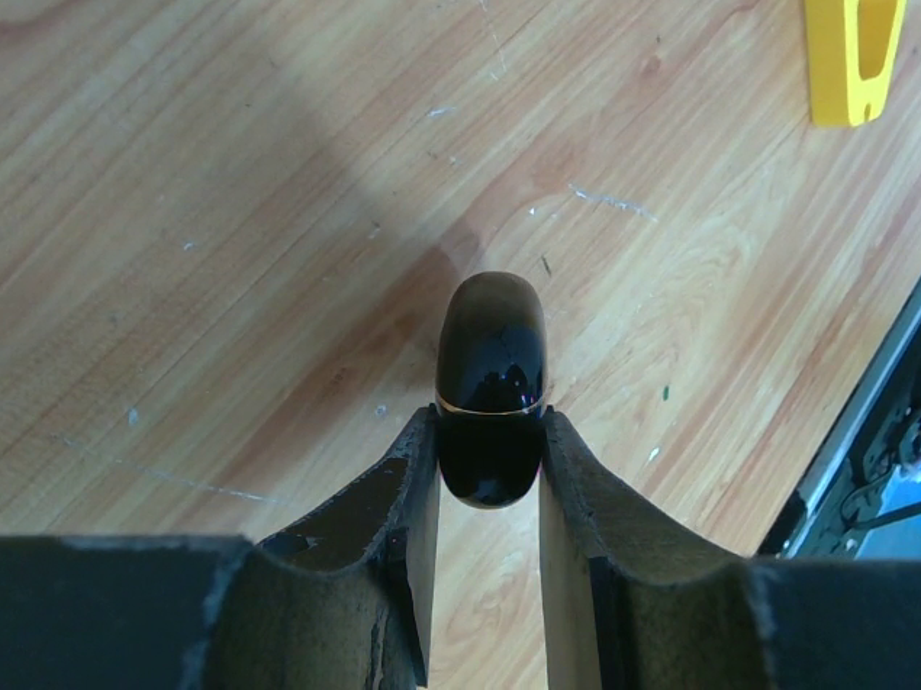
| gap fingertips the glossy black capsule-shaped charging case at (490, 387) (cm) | 3.3 |
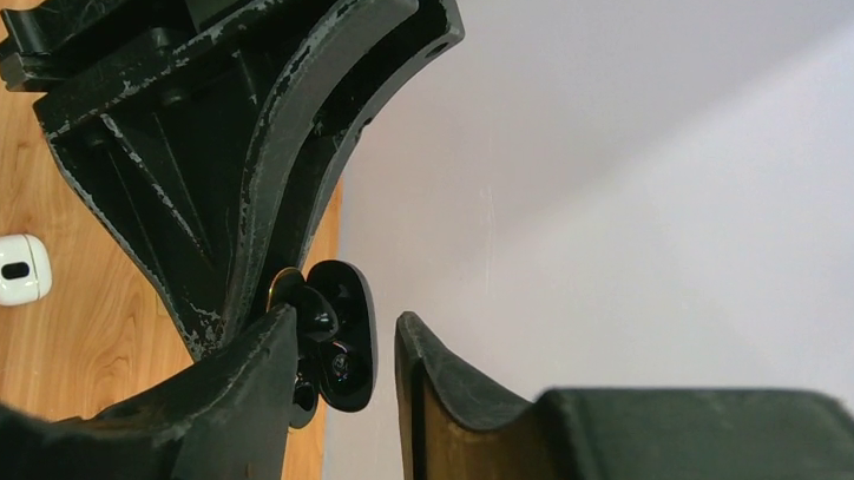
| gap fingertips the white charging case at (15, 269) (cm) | 34.9 |
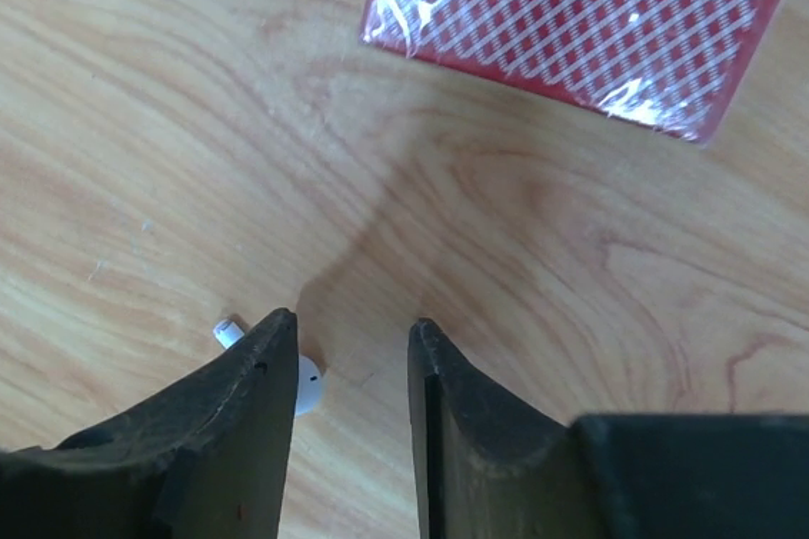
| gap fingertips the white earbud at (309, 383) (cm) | 2.6 |
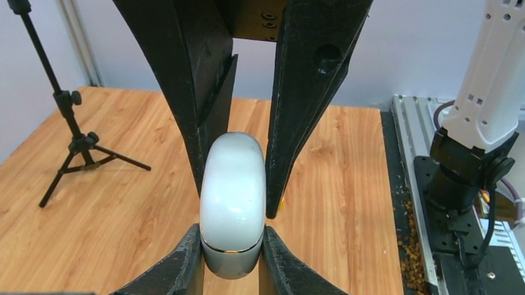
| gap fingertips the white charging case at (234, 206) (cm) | 4.3 |
